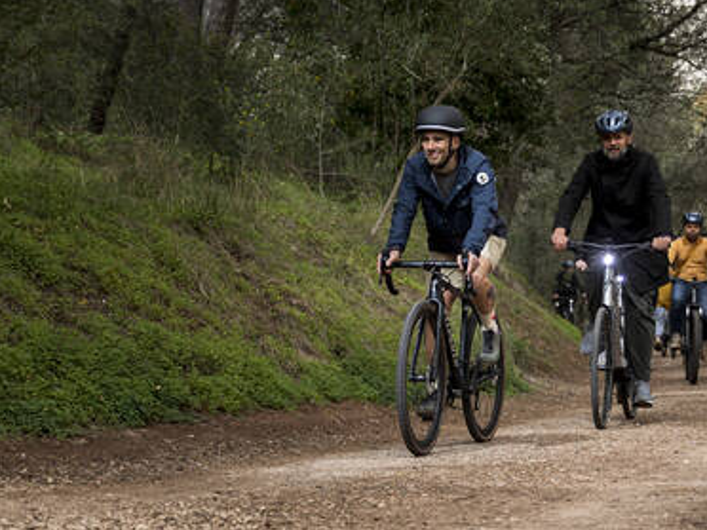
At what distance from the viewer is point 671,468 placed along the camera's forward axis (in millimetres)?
7795

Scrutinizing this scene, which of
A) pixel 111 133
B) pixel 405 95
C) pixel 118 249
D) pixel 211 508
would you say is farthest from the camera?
pixel 405 95

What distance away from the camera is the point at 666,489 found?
6.88 m

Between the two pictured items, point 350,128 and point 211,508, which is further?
point 350,128

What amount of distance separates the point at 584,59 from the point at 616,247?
55.1 feet

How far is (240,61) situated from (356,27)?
3399 mm

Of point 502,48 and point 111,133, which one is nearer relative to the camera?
point 111,133

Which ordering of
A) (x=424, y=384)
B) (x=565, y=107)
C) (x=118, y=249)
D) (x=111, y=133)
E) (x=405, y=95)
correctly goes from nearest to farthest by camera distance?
(x=424, y=384)
(x=118, y=249)
(x=111, y=133)
(x=405, y=95)
(x=565, y=107)

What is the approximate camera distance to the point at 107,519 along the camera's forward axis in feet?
20.1

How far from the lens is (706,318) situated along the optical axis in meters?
18.5

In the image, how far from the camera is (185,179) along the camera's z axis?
45.9 feet

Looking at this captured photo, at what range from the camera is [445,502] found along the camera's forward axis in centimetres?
661

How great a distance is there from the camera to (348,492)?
692 cm

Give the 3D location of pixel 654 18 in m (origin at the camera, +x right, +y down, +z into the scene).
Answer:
(6.80, -5.56, 28.50)

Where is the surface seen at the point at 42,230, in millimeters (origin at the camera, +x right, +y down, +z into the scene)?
(-2838, -309, 11359)

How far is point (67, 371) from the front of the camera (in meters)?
9.53

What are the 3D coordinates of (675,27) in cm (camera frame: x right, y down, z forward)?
(731, -537, 2862)

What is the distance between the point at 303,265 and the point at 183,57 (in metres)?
2.90

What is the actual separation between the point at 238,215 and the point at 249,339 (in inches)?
107

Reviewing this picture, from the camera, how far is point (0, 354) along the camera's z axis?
9222mm

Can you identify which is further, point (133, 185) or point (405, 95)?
point (405, 95)

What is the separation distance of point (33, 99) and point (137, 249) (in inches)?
97.9

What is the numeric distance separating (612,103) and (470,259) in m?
20.3
